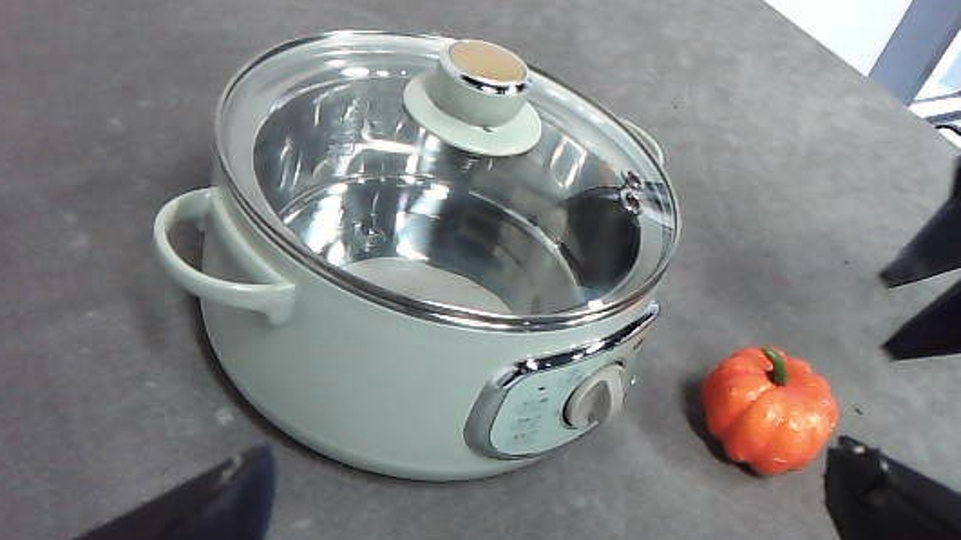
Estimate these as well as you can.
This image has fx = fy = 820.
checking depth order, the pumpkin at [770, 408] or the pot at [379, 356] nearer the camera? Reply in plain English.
Out of the pumpkin at [770, 408] and the pot at [379, 356], closest to the camera is the pot.
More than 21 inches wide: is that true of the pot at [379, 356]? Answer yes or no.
no
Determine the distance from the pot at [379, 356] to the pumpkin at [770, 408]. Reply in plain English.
The Euclidean distance from the pot at [379, 356] to the pumpkin at [770, 408] measures 0.249 meters.
